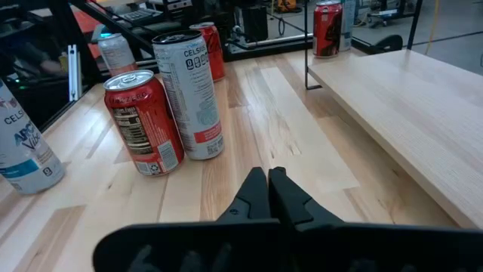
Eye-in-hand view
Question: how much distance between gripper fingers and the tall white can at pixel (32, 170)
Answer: 13.5 inches

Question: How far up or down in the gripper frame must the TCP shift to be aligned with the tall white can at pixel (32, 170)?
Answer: 3.6 inches down

